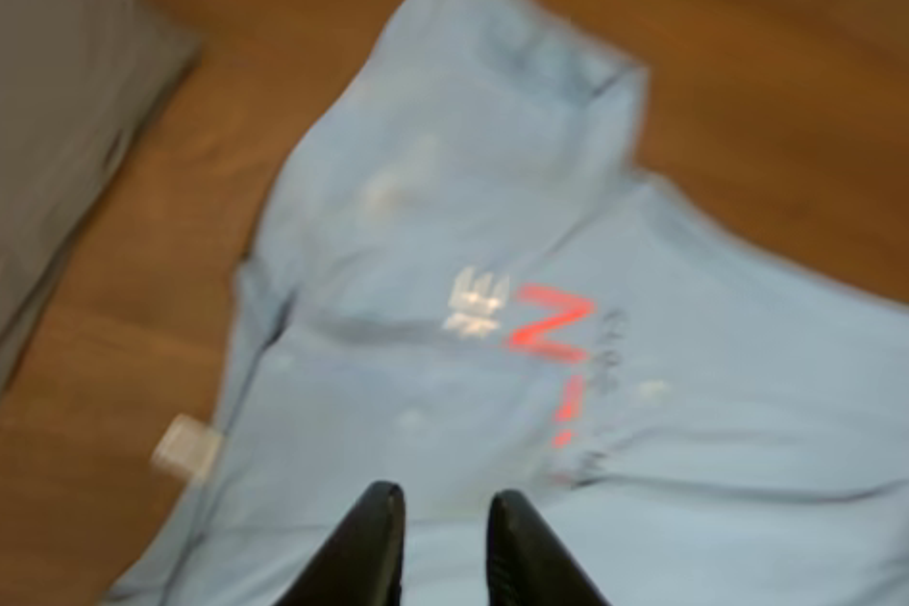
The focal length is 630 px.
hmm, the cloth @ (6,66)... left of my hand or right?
left
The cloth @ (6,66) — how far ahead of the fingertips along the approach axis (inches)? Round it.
10 inches
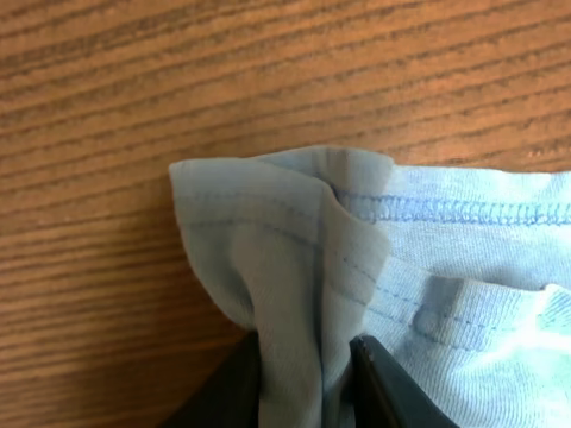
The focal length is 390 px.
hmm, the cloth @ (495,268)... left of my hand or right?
right
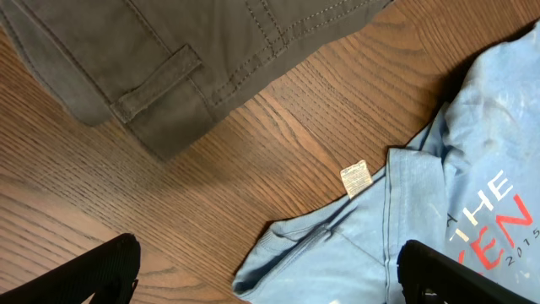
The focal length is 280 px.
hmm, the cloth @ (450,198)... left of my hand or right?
right
